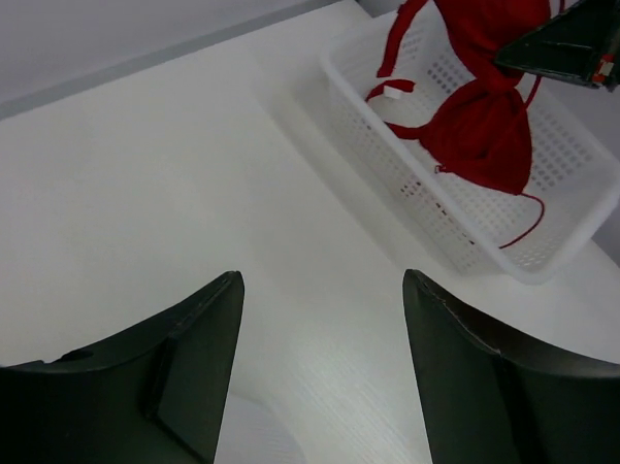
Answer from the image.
Depth order question: does the spot at (253, 384) come after the spot at (99, 137) going away from the camera? -> no
Distance to the spot at (305, 89) exceeds distance to the bra at pixel (484, 136) by how much? -> about 0.142 m
Is the camera more than 1 m away from the basket at pixel (561, 229)? -> no
How far away from the viewer does the spot at (197, 259) sit? -> about 0.415 m
Need depth of the spot at (152, 344) from the camera. -> about 0.082 m
